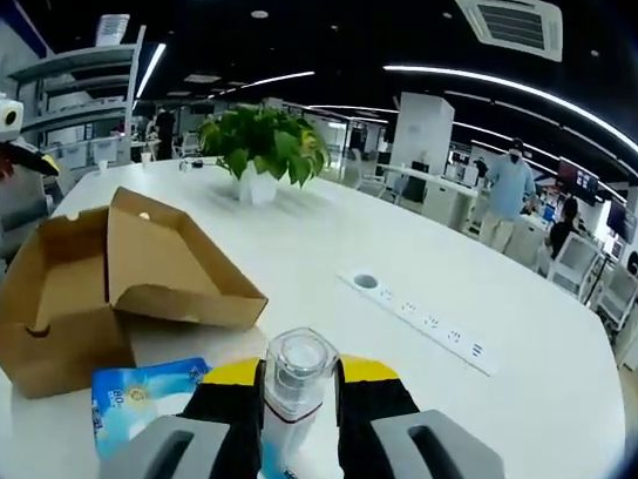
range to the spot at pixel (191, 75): 4434 millimeters
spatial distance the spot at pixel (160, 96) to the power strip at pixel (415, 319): 7518 millimeters
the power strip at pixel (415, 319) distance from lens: 322 millimeters
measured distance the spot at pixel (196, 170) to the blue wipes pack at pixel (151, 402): 1196 millimeters
